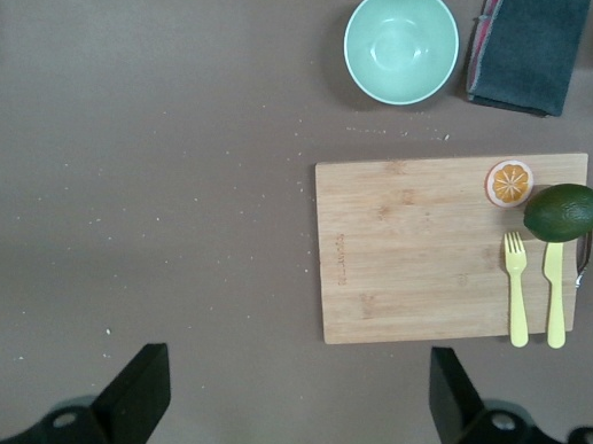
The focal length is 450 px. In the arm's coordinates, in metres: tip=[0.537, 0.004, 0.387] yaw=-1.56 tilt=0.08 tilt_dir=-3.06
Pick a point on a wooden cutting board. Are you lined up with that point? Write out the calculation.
Wooden cutting board: pixel (411, 228)
Where the gripper would land: (319, 184)
Gap right in the picture ~ 0.111 m
Gap up in the picture ~ -0.057 m
Picture right, in the arm's axes = (cos(yaw), sin(yaw)) = (cos(-1.56), sin(-1.56)) = (0.011, -1.000)
Picture up, in the arm's axes = (-sin(yaw), cos(yaw)) = (1.000, 0.011)
Move = gap right * picture right + gap up * picture up = 0.111 * (0.011, -1.000) + (-0.057) * (1.000, 0.011) = (-0.056, -0.112) m
Target = tip + move = (0.537, 0.004) + (-0.056, -0.112) = (0.481, -0.108) m
Distance to move = sqrt((-0.056)**2 + (-0.112)**2) = 0.125 m
Lined up (within 0.02 m)? 0.125 >= 0.02, so no
